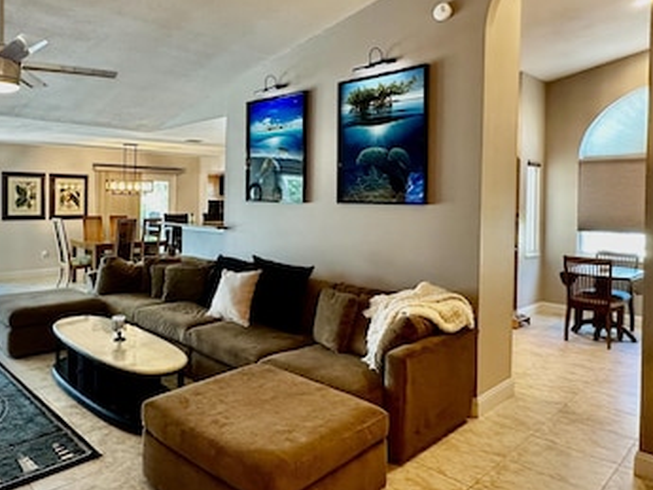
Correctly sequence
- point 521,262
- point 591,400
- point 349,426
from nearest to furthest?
point 349,426, point 591,400, point 521,262

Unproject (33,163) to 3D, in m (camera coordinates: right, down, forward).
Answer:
(-5.22, -1.44, 7.83)

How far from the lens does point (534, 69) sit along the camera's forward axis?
6.43 meters

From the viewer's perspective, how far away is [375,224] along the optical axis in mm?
4062

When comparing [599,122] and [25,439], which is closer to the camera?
[25,439]

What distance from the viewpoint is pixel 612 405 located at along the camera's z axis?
4.11 m

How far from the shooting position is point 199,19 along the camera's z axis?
3.75 m

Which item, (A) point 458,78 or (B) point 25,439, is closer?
(B) point 25,439

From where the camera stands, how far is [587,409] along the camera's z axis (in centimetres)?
400

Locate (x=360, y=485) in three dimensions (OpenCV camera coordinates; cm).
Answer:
(12, 110, 247)

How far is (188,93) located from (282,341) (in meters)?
3.14

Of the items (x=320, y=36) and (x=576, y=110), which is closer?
(x=320, y=36)

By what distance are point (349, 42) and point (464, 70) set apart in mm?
1036

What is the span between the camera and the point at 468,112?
11.7 feet

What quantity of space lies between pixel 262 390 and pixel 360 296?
126cm

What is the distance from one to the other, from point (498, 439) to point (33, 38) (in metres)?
4.36

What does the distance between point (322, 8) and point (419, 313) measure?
2463 millimetres

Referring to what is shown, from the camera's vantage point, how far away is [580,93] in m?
6.86

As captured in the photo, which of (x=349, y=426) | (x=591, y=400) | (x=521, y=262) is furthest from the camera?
(x=521, y=262)

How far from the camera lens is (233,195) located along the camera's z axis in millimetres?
5139

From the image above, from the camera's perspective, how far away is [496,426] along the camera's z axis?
3611 mm

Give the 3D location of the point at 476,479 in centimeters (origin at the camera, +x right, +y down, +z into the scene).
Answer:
(73, 121, 293)

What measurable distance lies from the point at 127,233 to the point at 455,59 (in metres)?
5.67
